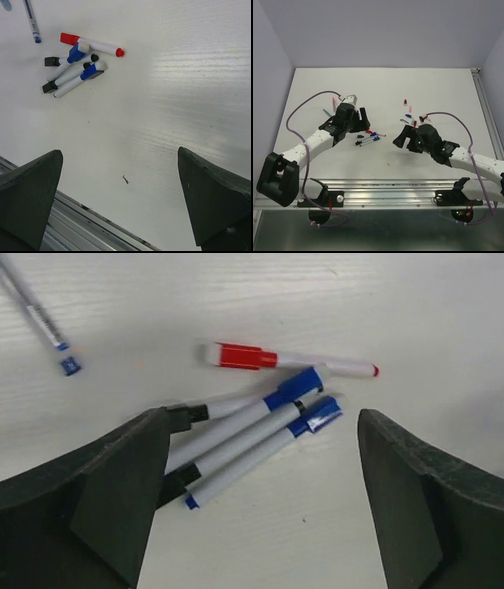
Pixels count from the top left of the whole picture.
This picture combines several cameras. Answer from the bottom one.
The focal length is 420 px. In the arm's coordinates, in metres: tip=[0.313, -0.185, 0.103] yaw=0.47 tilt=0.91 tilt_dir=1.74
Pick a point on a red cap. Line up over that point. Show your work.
Red cap: at (246, 356)
Where the gripper would land: (210, 394)
Error right in the image ≈ 0.018 m
Error up in the image ≈ 0.021 m
Image right, in the arm's axes = (cos(yaw), sin(yaw)) = (cos(0.47), sin(0.47)) = (0.892, 0.453)
Image up, in the arm's axes = (-sin(yaw), cos(yaw)) = (-0.453, 0.892)
Move = error right * image right + error up * image up = 0.018 * (0.892, 0.453) + 0.021 * (-0.453, 0.892) = (0.007, 0.027) m
Target = tip + move = (0.313, -0.185) + (0.007, 0.027) = (0.320, -0.158) m
Length of the move = sqrt(0.007^2 + 0.027^2) = 0.028 m
Lined up to begin with (within 0.02 m)? 0.028 >= 0.02, so no
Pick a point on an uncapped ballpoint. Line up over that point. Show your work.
Uncapped ballpoint: at (7, 277)
Where the gripper would land: (210, 394)
Error right in the image ≈ -0.097 m
Error up in the image ≈ 0.059 m
Image right, in the arm's axes = (cos(yaw), sin(yaw)) = (cos(0.47), sin(0.47)) = (0.892, 0.453)
Image up, in the arm's axes = (-sin(yaw), cos(yaw)) = (-0.453, 0.892)
Move = error right * image right + error up * image up = -0.097 * (0.892, 0.453) + 0.059 * (-0.453, 0.892) = (-0.113, 0.009) m
Target = tip + move = (0.313, -0.185) + (-0.113, 0.009) = (0.200, -0.176) m
Length of the move = sqrt((-0.113)^2 + 0.009^2) = 0.113 m
Lined up to begin with (within 0.02 m)? 0.113 >= 0.02, so no
